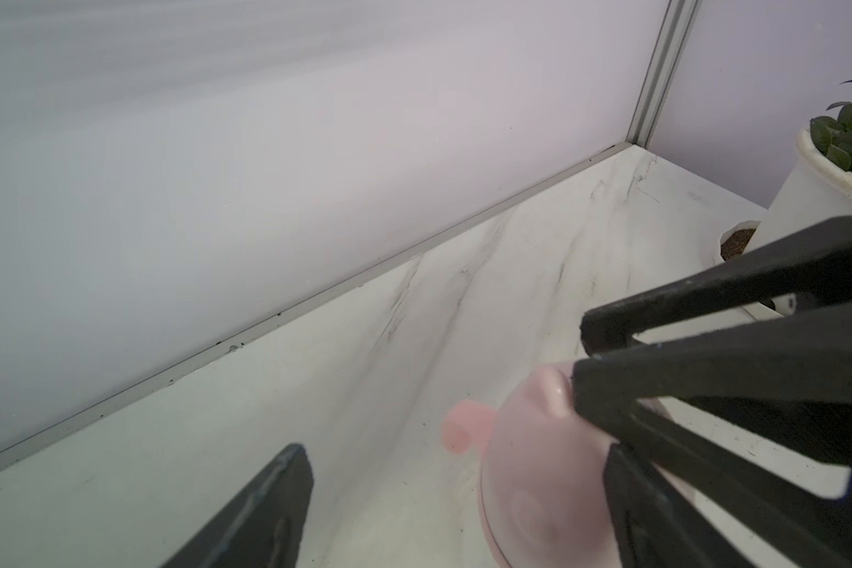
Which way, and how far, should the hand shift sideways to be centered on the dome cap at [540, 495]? right 2.2 centimeters
